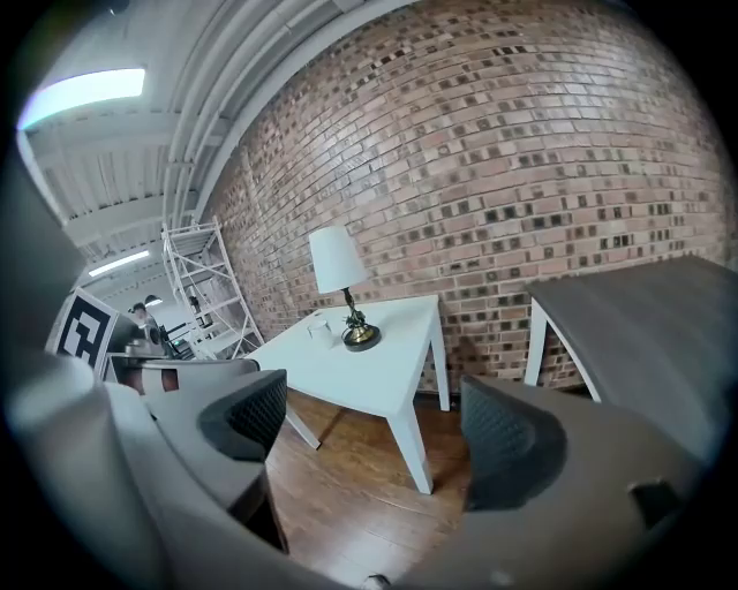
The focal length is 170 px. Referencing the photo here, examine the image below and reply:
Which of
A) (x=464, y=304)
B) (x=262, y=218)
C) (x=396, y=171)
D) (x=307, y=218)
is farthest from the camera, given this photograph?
(x=262, y=218)

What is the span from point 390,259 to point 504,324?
2.029ft

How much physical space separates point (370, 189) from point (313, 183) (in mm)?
369

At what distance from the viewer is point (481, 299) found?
68.9 cm

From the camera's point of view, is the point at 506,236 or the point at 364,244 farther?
the point at 364,244

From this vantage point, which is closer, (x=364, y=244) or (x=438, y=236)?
(x=438, y=236)

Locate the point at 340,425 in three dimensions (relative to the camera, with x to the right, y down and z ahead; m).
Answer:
(-0.208, 0.935, 1.017)

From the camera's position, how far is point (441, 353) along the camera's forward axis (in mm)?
801

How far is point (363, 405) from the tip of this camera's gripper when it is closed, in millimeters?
284

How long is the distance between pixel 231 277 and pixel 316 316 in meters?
1.421

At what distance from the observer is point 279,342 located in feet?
2.572

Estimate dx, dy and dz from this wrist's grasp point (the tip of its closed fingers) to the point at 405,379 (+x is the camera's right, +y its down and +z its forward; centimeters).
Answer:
(8.4, 14.5, 25.3)

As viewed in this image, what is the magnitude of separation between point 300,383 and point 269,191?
4.089 feet

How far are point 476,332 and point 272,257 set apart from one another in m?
1.447

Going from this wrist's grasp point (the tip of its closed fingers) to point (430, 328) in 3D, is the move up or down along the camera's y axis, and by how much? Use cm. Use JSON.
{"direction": "down", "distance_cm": 7.2}

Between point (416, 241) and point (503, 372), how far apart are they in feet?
2.700

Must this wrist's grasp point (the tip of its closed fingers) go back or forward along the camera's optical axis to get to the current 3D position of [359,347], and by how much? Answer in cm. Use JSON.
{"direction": "forward", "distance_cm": 41.6}

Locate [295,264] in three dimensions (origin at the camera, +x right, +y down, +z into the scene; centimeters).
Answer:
(-52.2, -18.7, 114.5)

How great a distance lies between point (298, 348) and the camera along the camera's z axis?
669 millimetres

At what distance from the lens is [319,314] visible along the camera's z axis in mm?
1058

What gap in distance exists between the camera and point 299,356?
1.962 feet

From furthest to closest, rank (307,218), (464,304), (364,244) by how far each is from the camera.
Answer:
(307,218) → (364,244) → (464,304)

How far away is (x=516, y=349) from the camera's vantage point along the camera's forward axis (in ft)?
2.212

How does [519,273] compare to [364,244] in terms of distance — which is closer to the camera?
[519,273]

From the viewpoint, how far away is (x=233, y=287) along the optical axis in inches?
73.11

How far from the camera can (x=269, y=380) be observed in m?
0.068

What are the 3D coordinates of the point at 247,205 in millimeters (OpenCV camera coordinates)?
(-1041, -722, 1194)
